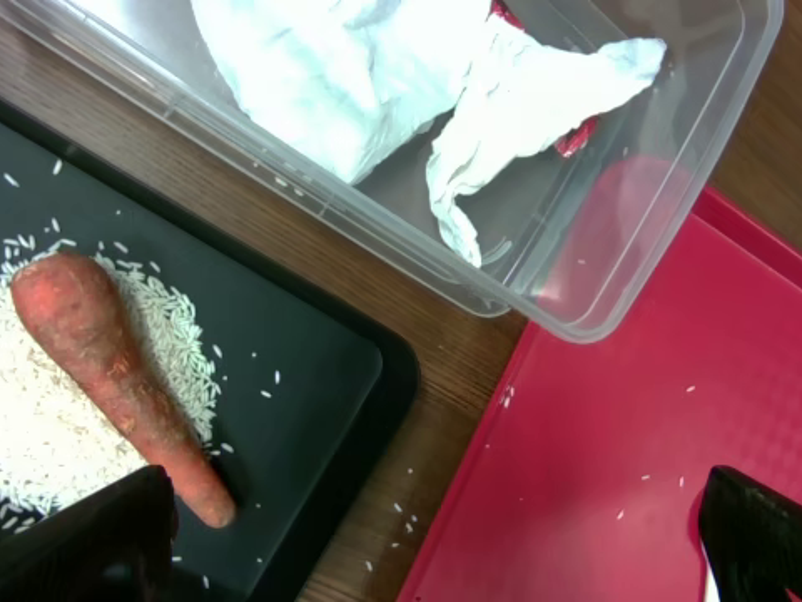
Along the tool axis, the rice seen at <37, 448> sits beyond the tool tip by 12.1 cm.
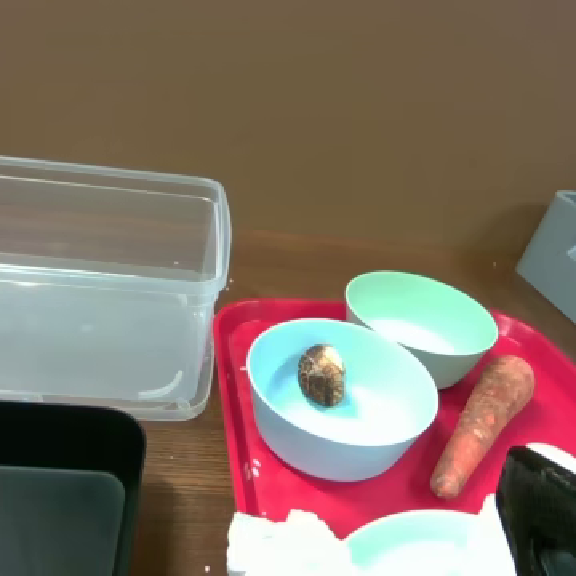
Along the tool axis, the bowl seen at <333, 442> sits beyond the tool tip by 14.1 cm.
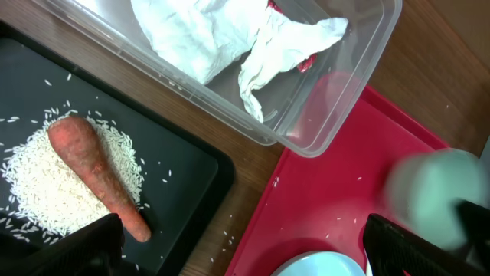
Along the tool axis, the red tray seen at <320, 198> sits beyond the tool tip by 20.0 cm.
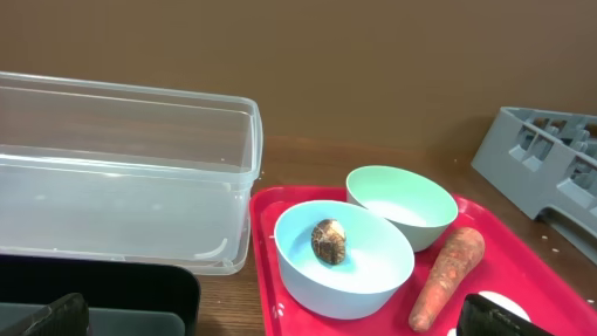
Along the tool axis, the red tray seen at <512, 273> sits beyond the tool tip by 23.8 cm.
